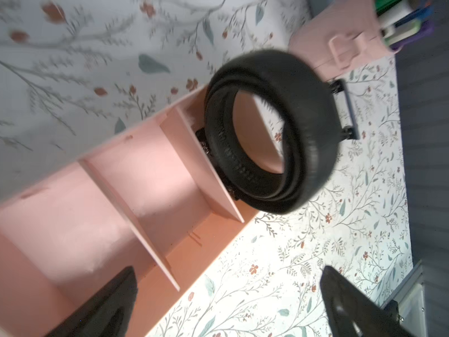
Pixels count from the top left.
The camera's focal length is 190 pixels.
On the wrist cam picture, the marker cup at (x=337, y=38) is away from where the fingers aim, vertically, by 119 mm up.
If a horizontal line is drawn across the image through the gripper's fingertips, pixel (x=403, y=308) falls below it.
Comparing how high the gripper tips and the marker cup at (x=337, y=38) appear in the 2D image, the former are lower.
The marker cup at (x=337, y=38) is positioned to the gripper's right.
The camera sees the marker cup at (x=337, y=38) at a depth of 244 mm.
